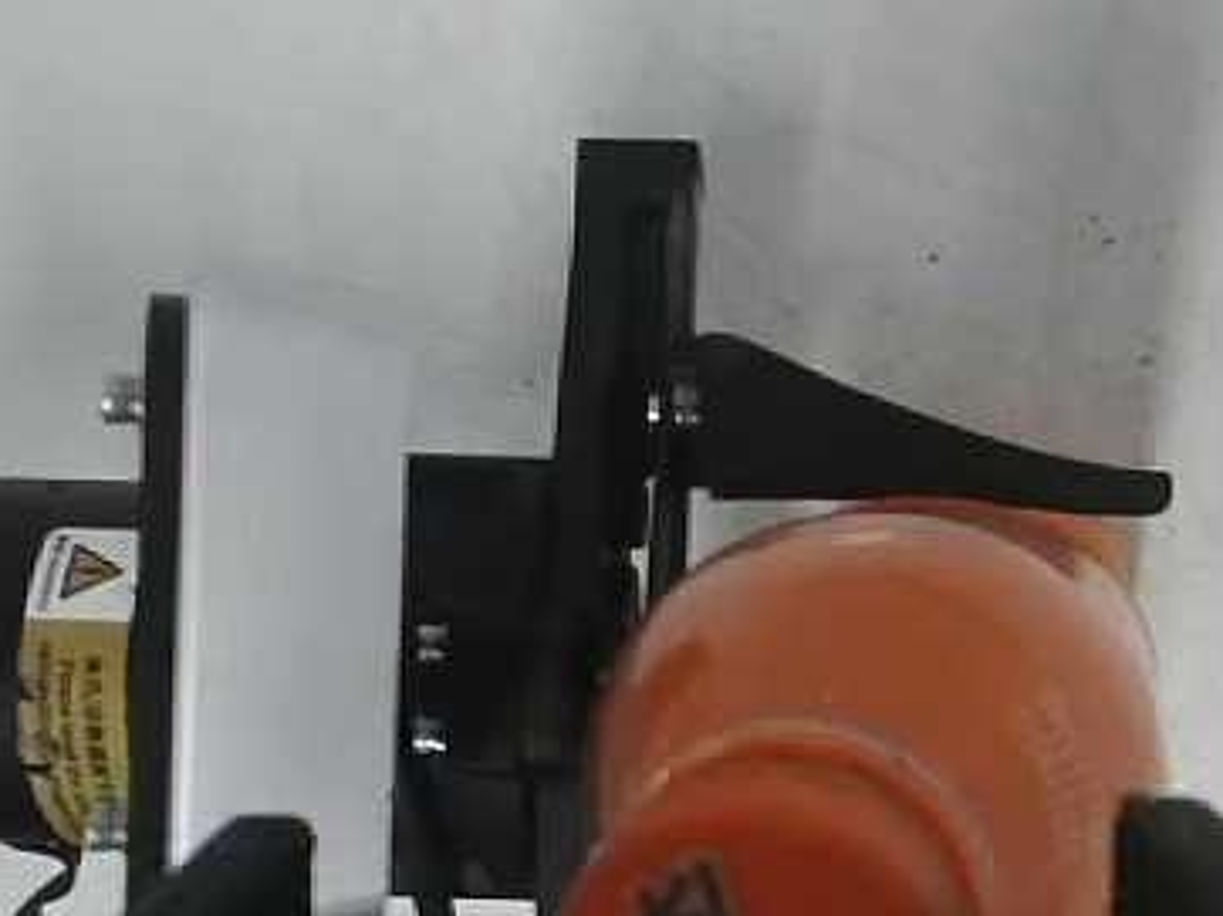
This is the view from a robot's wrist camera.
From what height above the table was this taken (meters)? 0.342m
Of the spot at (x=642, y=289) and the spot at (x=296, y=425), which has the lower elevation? the spot at (x=642, y=289)
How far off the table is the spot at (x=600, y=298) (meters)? 0.111m
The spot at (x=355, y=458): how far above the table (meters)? 0.190m
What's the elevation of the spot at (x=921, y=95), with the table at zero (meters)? 0.000m
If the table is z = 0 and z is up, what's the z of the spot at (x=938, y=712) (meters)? 0.202m
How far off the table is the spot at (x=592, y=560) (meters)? 0.129m
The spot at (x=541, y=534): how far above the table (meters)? 0.132m
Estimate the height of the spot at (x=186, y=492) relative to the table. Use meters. 0.197m
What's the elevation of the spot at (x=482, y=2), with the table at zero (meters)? 0.000m
